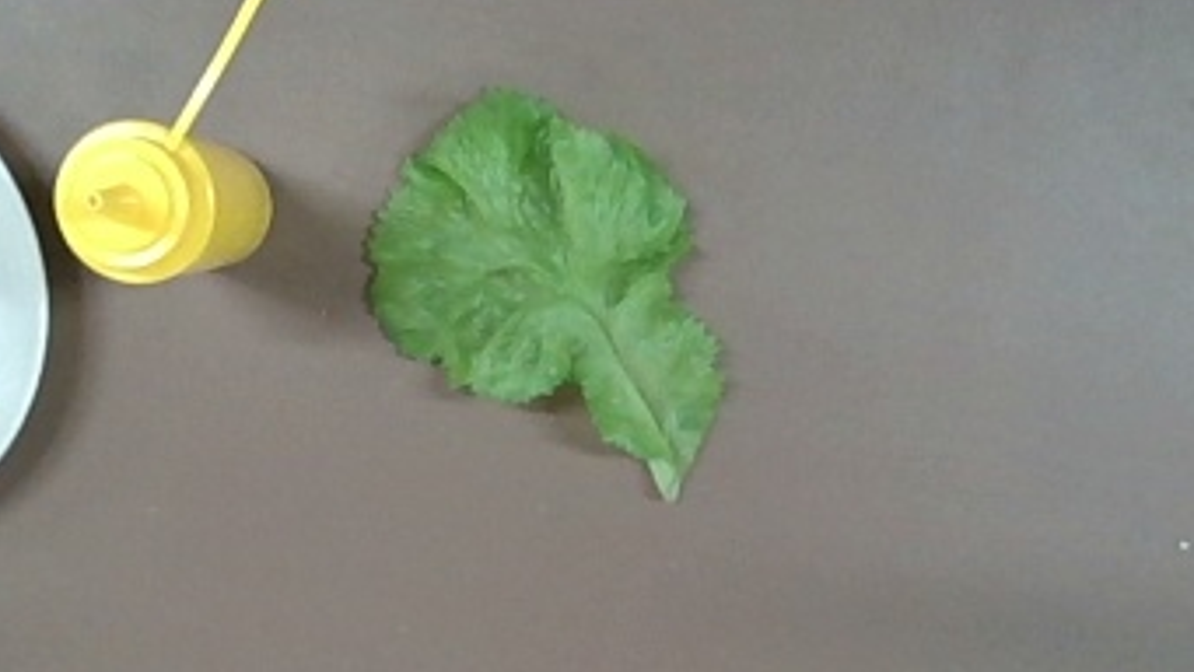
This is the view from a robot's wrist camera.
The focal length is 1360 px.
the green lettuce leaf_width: 5.6 inches
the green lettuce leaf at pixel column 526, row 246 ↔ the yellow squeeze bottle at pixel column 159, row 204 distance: 6.9 inches
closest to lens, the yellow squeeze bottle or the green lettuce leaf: the yellow squeeze bottle
